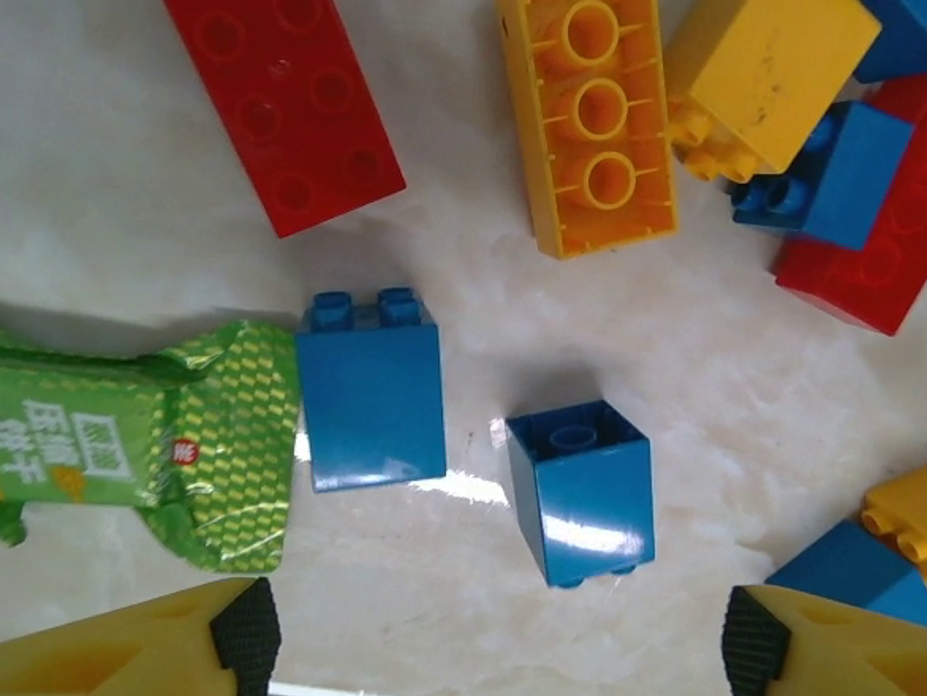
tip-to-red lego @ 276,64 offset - 4.7 centimeters to the left, then 7.6 centimeters up, then 7.4 centimeters forward
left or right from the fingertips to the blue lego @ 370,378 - Left
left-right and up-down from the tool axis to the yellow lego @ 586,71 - 1.9 centimeters to the right, then 7.4 centimeters up
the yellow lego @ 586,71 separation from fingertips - 11.9 centimeters
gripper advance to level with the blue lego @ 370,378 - 5.7 centimeters
